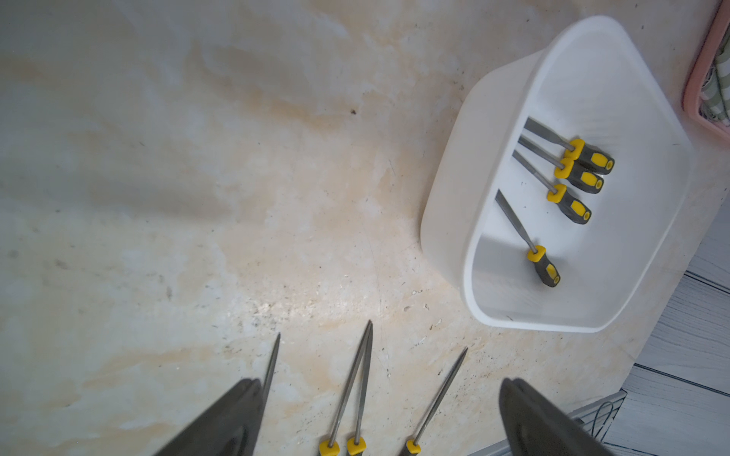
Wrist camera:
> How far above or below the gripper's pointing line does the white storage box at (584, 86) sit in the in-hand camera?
Up 0.095 meters
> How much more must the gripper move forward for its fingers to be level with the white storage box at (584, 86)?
0.130 meters
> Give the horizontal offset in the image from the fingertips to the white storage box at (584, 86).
Right 0.141 meters
